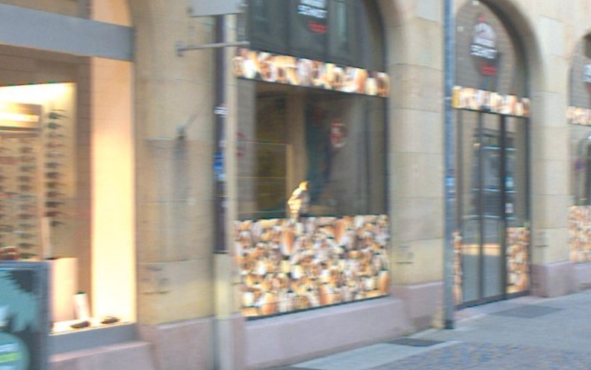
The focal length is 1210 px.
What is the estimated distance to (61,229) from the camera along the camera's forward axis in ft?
32.7

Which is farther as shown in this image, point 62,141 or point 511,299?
point 511,299

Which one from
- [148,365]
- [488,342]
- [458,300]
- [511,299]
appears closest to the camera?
[148,365]

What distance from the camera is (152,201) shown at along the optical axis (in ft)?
29.5

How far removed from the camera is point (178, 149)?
906cm

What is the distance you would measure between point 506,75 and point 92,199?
26.7ft

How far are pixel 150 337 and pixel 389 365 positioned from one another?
2.39 m

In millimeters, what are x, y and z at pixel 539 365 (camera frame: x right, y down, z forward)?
(2128, 1501, 10459)

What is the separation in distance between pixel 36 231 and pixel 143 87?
1845 mm

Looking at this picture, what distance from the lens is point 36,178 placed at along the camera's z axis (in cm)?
1017

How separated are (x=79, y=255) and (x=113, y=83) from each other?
1.49 m

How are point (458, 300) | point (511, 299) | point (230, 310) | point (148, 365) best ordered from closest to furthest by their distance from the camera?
point (148, 365) → point (230, 310) → point (458, 300) → point (511, 299)

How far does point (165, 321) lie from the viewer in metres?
8.96

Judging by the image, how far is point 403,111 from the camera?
491 inches

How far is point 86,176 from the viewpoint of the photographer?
31.4ft

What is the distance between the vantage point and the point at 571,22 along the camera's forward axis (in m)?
16.7

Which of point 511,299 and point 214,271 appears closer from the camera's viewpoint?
point 214,271

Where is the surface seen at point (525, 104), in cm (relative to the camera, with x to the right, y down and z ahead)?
(303, -101, 1578)

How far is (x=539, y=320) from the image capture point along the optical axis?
13.6 m

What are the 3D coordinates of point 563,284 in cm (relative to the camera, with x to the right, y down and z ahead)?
(365, 129, 1627)

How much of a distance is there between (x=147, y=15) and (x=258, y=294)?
2635 mm

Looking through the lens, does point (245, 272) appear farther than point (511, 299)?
No

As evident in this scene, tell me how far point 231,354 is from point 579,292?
339 inches
